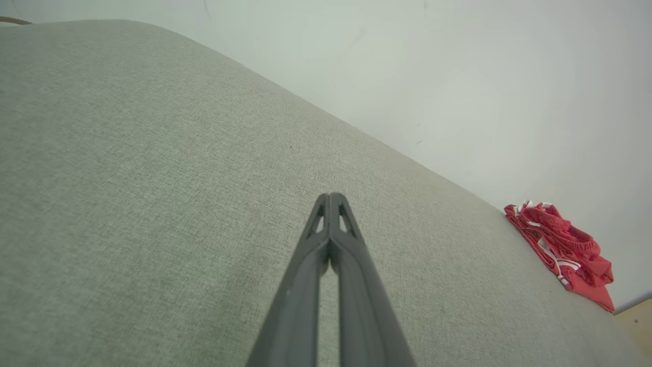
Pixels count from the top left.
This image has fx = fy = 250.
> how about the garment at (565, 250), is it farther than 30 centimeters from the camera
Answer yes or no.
yes
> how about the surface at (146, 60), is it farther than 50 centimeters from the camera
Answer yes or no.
no
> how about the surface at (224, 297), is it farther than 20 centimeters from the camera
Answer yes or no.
no
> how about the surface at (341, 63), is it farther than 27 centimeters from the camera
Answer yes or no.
yes
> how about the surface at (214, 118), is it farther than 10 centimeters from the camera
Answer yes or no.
yes
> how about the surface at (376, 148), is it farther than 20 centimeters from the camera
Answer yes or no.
yes
